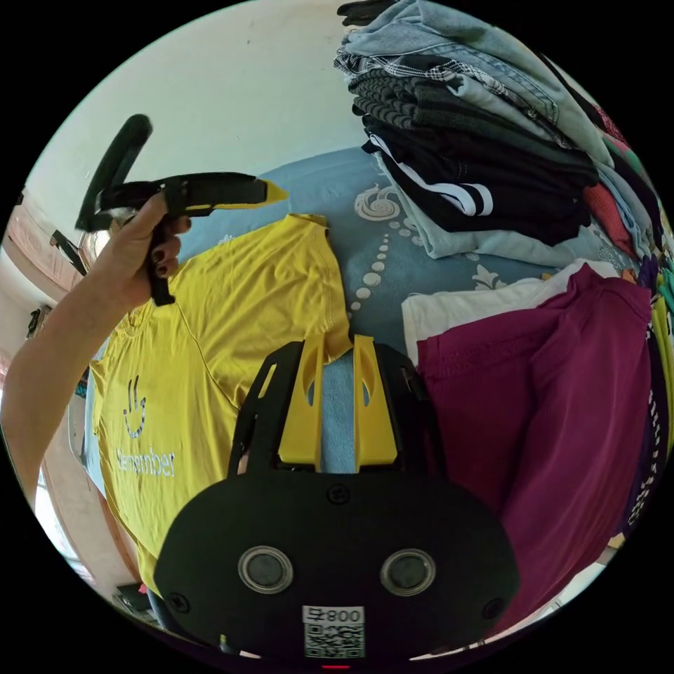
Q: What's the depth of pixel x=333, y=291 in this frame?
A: 0.22 metres
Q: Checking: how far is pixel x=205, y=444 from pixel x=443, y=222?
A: 0.36 metres
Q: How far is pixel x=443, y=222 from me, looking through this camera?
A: 0.16 metres
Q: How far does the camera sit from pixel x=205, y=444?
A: 0.18 metres
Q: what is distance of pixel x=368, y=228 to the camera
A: 0.25 metres
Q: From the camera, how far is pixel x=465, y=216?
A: 0.15 metres
